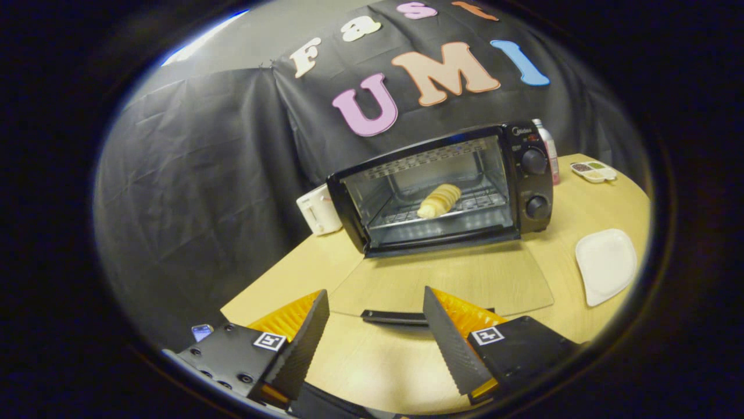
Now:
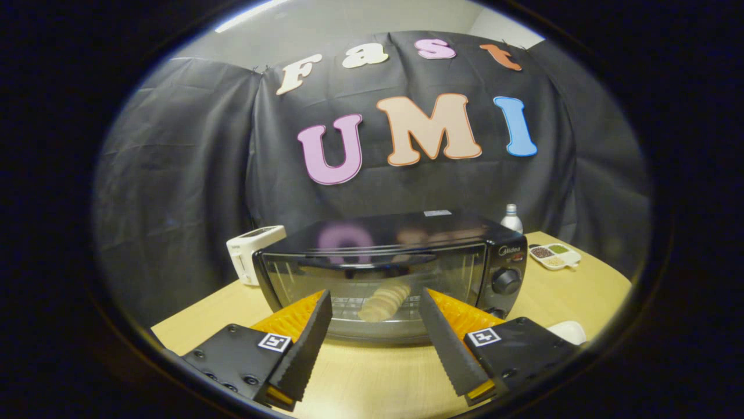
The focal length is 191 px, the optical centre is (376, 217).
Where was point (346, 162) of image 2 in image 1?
[384, 113]
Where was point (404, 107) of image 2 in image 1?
[416, 59]
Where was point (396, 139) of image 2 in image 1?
[420, 85]
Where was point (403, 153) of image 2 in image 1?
[430, 95]
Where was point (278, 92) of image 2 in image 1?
[296, 75]
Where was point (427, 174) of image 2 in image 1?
[458, 108]
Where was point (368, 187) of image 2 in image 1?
[410, 128]
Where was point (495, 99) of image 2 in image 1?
[491, 42]
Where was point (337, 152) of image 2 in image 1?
[373, 107]
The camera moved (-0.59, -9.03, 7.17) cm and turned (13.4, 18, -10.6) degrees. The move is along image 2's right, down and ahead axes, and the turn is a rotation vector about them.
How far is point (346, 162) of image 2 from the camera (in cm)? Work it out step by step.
Same point in image 1: (384, 113)
Lens distortion: too large to triangulate
Depth ≈ 69.3 cm
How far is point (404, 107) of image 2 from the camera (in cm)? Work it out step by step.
Same point in image 1: (416, 59)
Lens distortion: too large to triangulate
Depth ≈ 58.6 cm
